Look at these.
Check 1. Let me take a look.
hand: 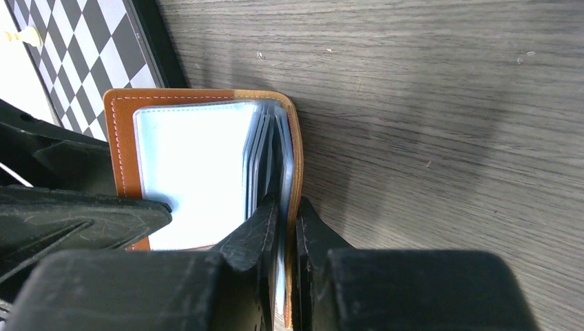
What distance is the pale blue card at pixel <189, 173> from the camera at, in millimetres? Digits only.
150
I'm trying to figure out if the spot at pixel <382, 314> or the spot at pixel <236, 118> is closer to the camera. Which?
spot at pixel <382, 314>
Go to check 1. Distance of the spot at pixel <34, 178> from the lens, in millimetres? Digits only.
171
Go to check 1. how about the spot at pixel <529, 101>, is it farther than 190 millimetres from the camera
no
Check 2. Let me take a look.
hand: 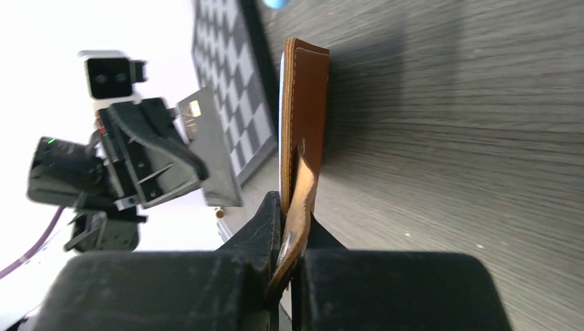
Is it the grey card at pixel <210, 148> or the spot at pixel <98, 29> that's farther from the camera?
spot at pixel <98, 29>
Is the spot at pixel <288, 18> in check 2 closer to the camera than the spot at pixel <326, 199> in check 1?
no
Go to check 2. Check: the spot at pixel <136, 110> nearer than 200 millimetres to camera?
no
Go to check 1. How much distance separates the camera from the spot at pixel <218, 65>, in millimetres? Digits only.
187
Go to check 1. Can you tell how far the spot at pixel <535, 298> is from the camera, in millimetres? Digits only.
112
